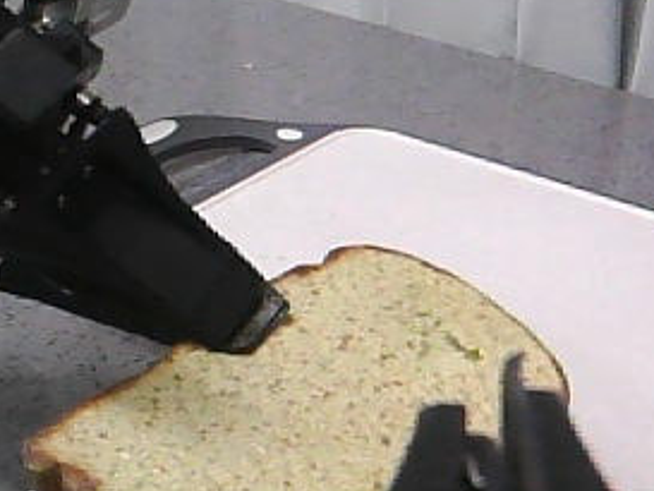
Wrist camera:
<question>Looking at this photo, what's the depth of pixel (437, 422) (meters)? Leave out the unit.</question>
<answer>0.106</answer>
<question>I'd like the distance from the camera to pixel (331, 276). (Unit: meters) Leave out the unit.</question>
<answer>0.399</answer>
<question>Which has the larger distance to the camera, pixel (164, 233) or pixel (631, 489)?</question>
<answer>pixel (631, 489)</answer>
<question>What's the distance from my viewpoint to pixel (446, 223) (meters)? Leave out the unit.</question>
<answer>0.611</answer>
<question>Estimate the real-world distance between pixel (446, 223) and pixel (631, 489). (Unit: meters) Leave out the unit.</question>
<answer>0.212</answer>
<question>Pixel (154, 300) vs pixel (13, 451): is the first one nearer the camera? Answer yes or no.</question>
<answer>Yes.</answer>
